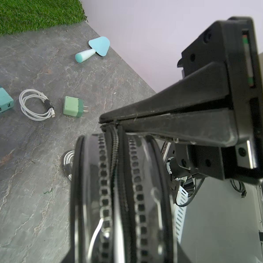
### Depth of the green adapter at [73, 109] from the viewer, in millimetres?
370

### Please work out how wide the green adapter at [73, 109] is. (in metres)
0.050

